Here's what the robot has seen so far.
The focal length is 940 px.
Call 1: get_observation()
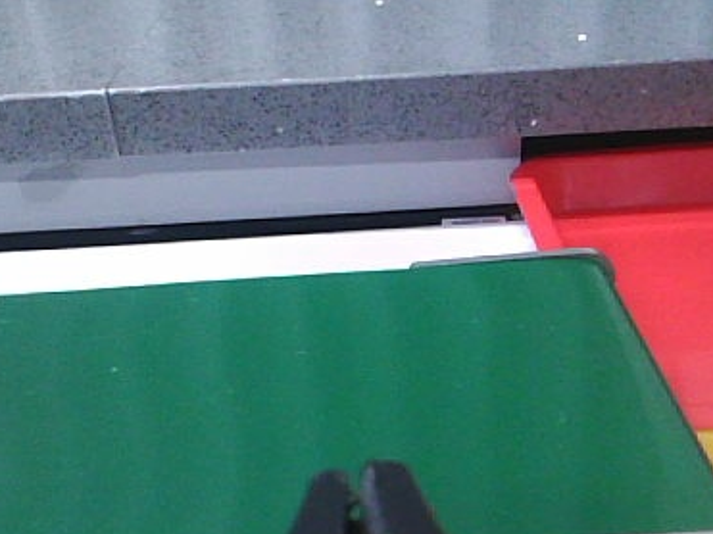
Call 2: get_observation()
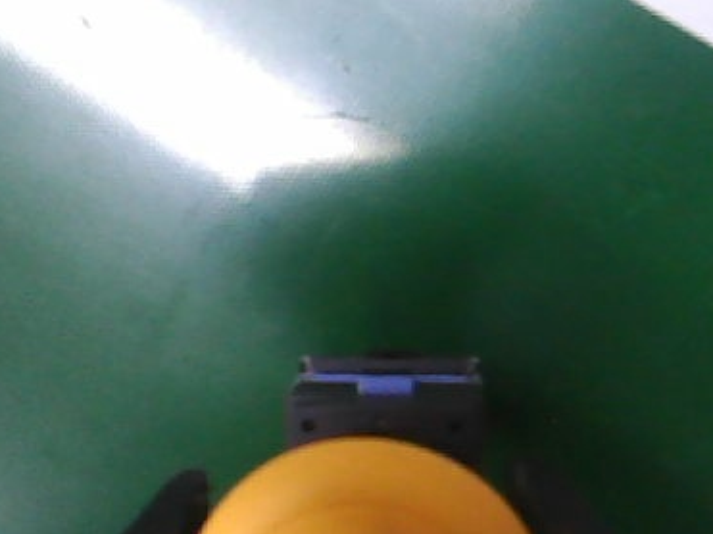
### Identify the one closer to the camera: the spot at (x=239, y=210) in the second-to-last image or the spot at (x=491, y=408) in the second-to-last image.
It's the spot at (x=491, y=408) in the second-to-last image.

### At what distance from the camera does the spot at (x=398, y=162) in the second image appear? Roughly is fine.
Maybe 0.18 metres.

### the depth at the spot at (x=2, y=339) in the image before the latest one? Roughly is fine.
It's roughly 0.34 metres from the lens.

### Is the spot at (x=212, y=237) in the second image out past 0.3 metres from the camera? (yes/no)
No

